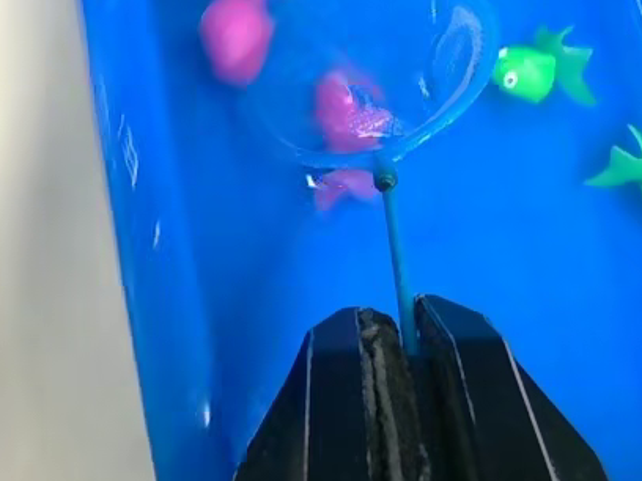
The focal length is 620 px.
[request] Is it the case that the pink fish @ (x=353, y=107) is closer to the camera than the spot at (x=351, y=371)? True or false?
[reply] false
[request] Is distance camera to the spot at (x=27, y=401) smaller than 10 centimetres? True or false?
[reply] false
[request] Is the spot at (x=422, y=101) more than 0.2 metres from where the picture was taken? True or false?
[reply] false
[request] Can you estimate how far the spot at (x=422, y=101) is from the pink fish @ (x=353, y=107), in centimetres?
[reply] 2.1 centimetres
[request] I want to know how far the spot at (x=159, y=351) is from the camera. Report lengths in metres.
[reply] 0.092 metres
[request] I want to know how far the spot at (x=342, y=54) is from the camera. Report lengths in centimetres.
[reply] 17.3 centimetres
